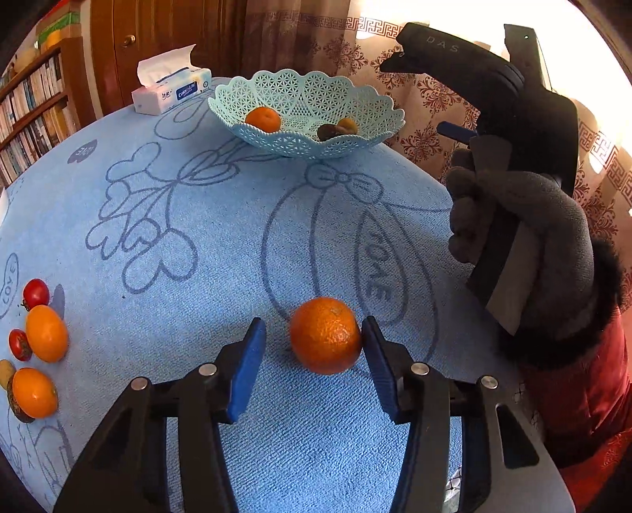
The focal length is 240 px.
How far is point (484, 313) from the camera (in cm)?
15.3
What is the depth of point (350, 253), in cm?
17.2
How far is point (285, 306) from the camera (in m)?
0.144
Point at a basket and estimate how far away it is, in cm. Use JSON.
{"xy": [310, 100], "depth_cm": 29.8}
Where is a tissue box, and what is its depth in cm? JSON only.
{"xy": [170, 81], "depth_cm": 26.6}
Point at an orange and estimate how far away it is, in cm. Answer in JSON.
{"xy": [326, 341], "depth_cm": 10.4}
